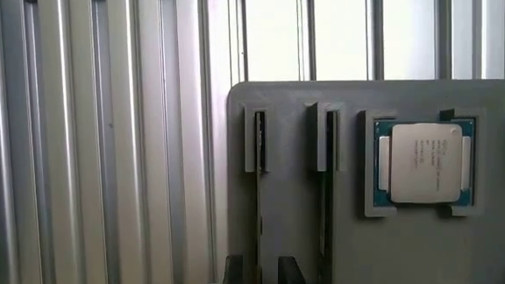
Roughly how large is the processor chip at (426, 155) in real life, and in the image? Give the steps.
Real size ≈ 4.2 cm
Edges: (426, 123), (426, 202)
Size in pixels = 202 - 123 = 79 px
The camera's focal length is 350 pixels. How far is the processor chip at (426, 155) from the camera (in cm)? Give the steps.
Depth = focal length × real size / size in pixels = 350 × 4.2 / 79 = 18.6 cm
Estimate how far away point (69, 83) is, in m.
0.204
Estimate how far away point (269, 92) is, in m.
0.196
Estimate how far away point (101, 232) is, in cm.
20.7
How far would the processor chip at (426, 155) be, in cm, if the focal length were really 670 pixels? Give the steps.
Depth = focal length × real size / size in pixels = 670 × 4.2 / 79 = 35.6 cm
